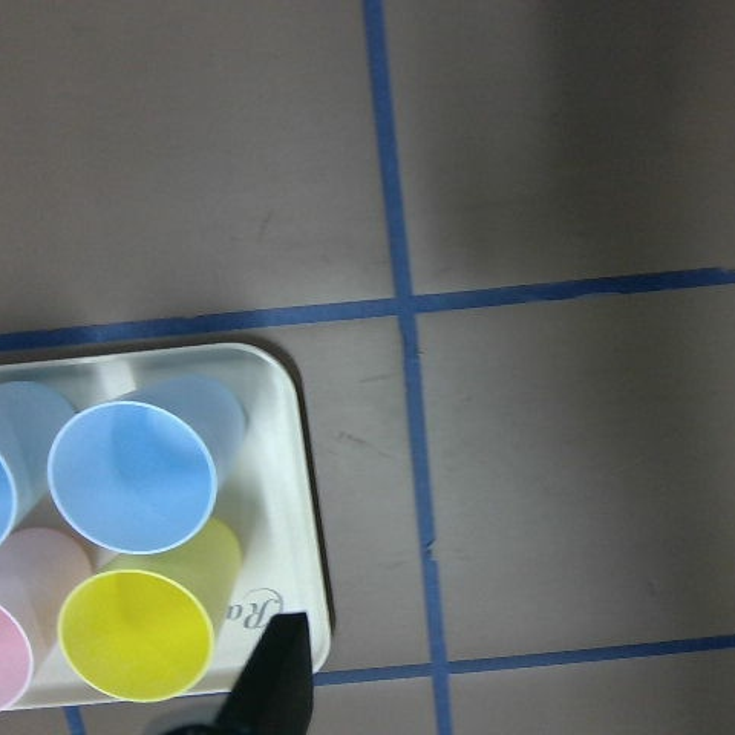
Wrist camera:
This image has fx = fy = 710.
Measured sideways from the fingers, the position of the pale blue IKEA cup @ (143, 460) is 7.7 in left.
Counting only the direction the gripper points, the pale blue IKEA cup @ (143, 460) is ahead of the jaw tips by 9.1 in.
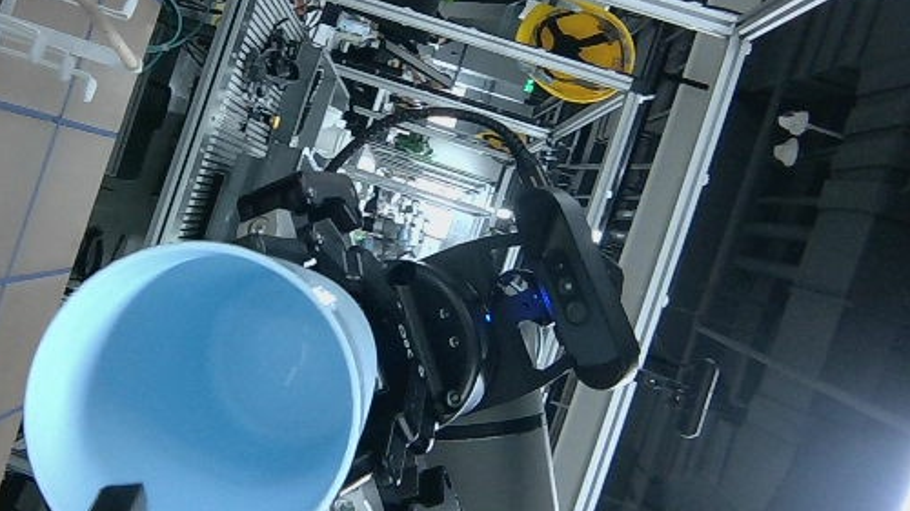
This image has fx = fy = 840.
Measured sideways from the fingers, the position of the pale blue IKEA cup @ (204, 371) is 2.2 in left.
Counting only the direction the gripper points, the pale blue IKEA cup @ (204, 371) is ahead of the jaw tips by 4.3 in.
